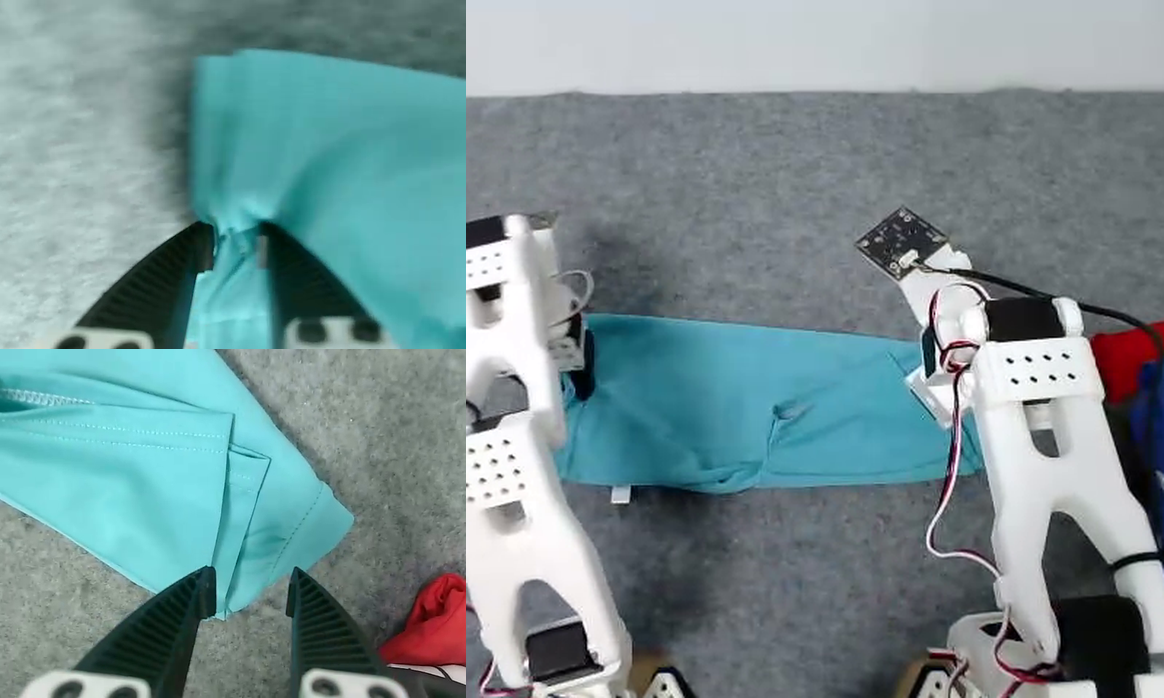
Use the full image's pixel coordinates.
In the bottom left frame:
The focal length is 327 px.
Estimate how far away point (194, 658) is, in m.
0.206
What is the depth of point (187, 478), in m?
0.175
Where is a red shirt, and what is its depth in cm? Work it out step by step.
Position in the image: (430, 622)
Endpoints: (423, 589), (423, 665)
Apparent span = 665 - 589 = 76 px
Physical span ~ 4.5 cm
Distance = focal length * physical span / apparent span = 327 * 4.5 / 76 = 19.4 cm
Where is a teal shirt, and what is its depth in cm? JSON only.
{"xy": [145, 473], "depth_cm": 17.3}
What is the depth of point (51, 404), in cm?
16.1
